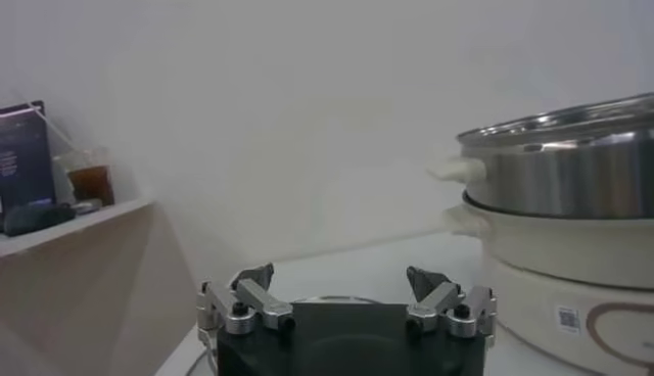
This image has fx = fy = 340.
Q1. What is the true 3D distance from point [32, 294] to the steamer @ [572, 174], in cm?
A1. Roughly 112.6 cm.

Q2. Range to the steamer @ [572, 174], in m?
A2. The camera is 0.256 m from the steamer @ [572, 174].

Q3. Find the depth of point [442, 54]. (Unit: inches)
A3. Its depth is about 25.7 in.

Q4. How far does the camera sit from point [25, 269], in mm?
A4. About 817 mm from the camera.

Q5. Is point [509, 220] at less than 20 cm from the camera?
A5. No

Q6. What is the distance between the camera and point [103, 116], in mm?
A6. About 727 mm from the camera.

